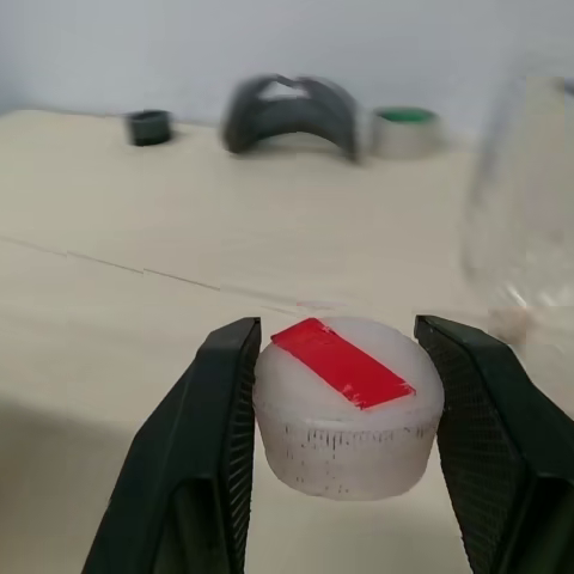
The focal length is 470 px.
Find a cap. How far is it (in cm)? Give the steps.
Location: (346, 404)
Endpoints: (256, 408), (441, 408)
Apparent size = 441 − 256 = 185 px
True size ≈ 3.1 cm
Depth = focal length × true size ÷ apparent size = 470 × 3.1 ÷ 185 = 7.9 cm
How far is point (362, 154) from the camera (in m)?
0.576
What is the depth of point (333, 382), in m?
0.077
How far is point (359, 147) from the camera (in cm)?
57.6
